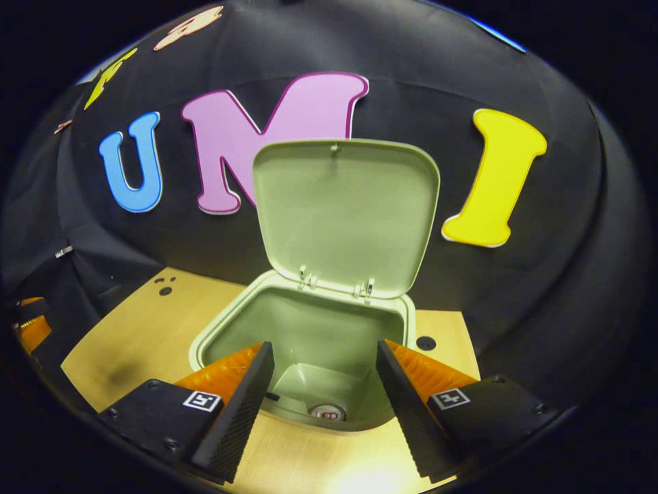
> Straight-line distance, pixel 227,228 to pixel 253,299, in mm?
roughly 261 millimeters
> Straight-line distance, pixel 305,306 to pixel 287,216, in mm?
roughly 168 millimeters
> Straight-line distance, pixel 265,256 to pixel 406,237, in mm?
roughly 366 millimeters
> Which is the more faraway one, pixel 227,228 or pixel 305,306?
pixel 227,228
> which one is more distant pixel 265,256 or pixel 253,299
pixel 265,256
> Is pixel 395,162 more distant from the camera than 100 millimeters?
yes
> Say the depth of pixel 287,216. Report lengths in mm.
roughly 248 millimeters
> What's the camera depth reading for pixel 406,237, in mm?
roughly 211 millimeters
